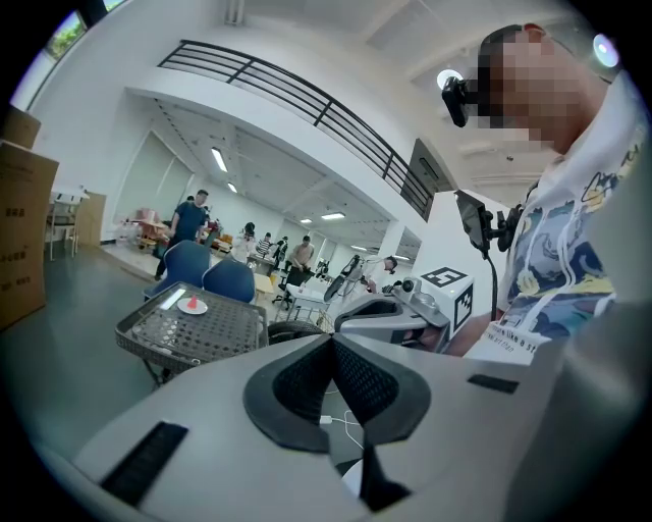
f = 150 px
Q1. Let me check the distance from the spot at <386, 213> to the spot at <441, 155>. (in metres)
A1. Around 2.900 metres

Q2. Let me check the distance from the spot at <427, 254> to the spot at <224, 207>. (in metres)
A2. Around 6.508 metres

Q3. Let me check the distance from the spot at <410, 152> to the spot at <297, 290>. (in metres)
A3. Around 3.887 metres

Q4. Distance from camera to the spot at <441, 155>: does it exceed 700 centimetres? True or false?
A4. False

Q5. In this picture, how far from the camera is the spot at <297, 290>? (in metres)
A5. Around 2.454 metres

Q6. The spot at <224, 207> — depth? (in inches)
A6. Around 194.1 inches

